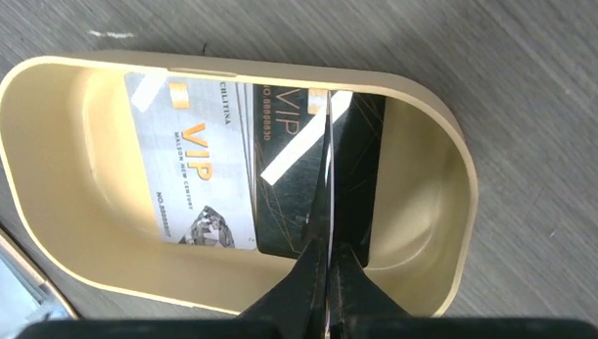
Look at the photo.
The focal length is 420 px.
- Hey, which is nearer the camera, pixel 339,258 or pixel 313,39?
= pixel 339,258
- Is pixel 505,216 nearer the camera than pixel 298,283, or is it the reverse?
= pixel 298,283
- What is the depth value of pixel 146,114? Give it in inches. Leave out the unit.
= 7.8
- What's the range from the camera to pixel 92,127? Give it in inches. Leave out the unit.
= 8.4
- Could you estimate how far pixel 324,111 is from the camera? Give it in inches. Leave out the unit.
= 6.7
